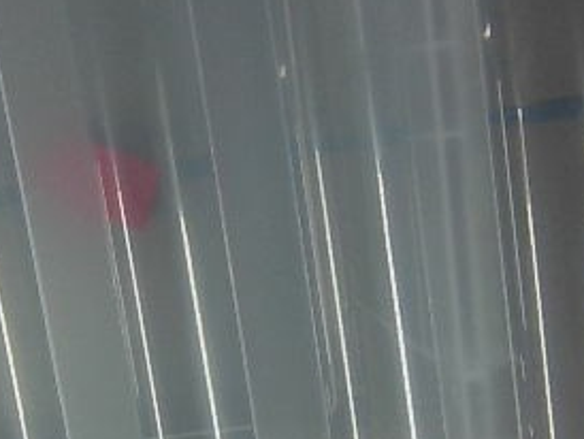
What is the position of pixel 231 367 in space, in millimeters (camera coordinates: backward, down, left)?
(-321, 49, 20)

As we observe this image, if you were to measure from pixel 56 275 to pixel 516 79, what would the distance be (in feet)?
0.517

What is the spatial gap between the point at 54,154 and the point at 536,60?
153 mm

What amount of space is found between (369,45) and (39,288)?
130mm

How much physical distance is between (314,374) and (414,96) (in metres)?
0.094

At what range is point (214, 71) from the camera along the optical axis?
31.1cm

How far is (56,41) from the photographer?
307 mm

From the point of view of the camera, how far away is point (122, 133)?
311mm

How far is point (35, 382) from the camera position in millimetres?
317

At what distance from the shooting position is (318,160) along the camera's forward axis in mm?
316

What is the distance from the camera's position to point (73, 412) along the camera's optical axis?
1.046 feet

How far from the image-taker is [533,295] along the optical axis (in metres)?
0.324

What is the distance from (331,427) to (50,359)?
0.315 ft

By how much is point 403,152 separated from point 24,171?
0.394 feet

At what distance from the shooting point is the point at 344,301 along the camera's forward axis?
0.321 metres

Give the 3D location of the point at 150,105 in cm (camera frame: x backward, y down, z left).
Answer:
(-31.1, -3.6, 4.4)

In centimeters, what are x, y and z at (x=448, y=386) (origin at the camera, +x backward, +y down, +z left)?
(-32.6, 5.5, -5.2)

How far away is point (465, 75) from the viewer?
0.316m
